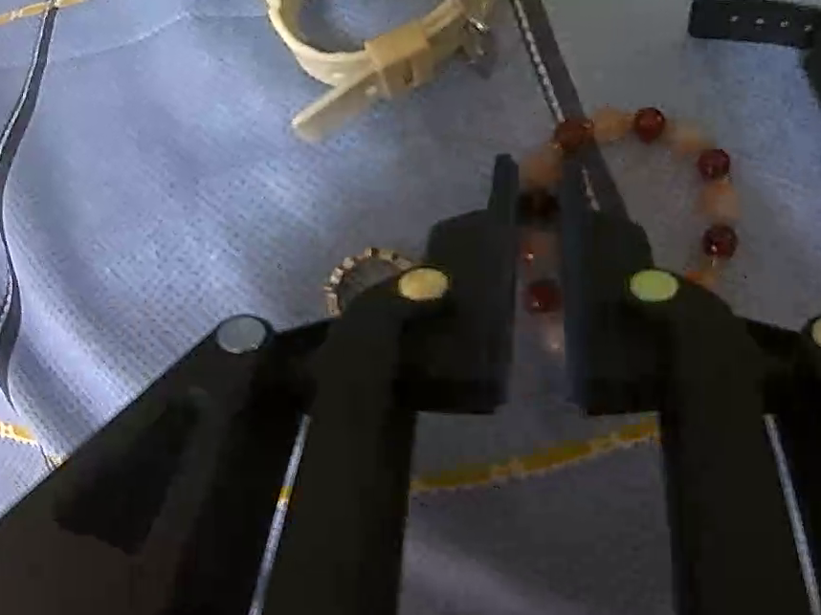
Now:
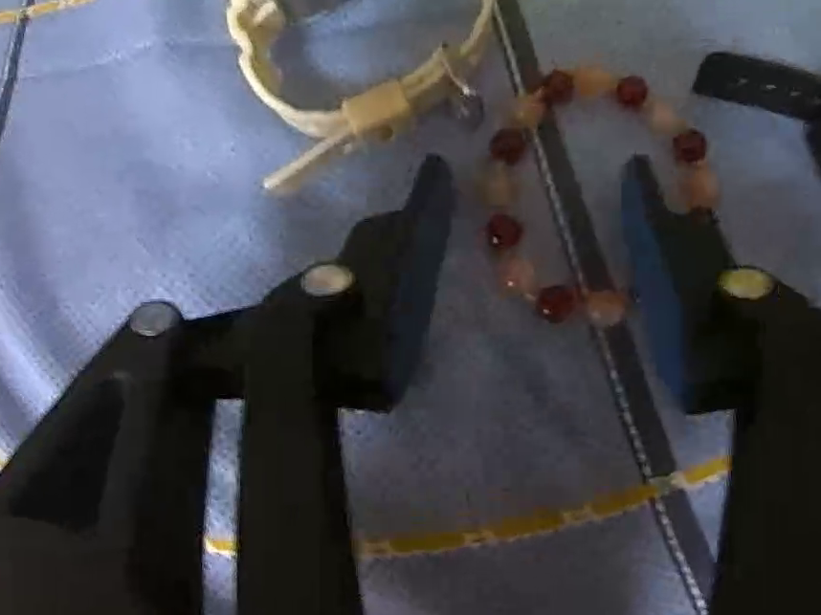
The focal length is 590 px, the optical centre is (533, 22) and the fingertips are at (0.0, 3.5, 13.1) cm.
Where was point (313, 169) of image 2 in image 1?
[338, 110]
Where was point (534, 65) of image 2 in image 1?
[542, 16]
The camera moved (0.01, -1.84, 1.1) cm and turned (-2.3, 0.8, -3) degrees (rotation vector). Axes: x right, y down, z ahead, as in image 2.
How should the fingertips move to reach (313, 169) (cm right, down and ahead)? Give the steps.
Match in image 1: (338, 110)
Lens distortion: too large to triangulate
Estimated depth ≈ 11.8 cm
Right of the camera ≈ -4.7 cm
Down from the camera ≈ 3.2 cm
From the fingertips = (right, down, depth) - fingertips = (-4.7, 3.2, 11.8) - (0.0, 3.5, 13.1) = (-4.7, -0.3, -1.3) cm
Between the fingers? maybe
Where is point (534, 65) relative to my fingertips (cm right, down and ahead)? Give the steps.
Match in image 1: (542, 16)
Lens distortion: small
With the camera's turn undone = (542, 16) rotated by (2.3, -0.8, 3) degrees = (535, -7)
Shift in y = -7 - 65 = -72 px
Pixels from centre = -7 - 22 = -29 px
Depth = (focal length * move down - pixels from centre * move ahead) / shift = (590 * (-1.84) - (-29) * 1.1) / (-72) = (-1085.6 - (-31.9)) / (-72) = -1053.7 / (-72) = 14.6 cm
Right of the camera = (x - centre x) * depth / focal length = (534 - 533) * 14.6 / 590 = 0.0 cm
Down from the camera = (y - centre y) * depth / focal length = (65 - 22) * 14.6 / 590 = 1.1 cm
From the fingertips = (right, down, depth) - fingertips = (0.0, 1.1, 14.6) - (0.0, 3.5, 13.1) = (0.0, -2.4, 1.5) cm
Between the fingers? no
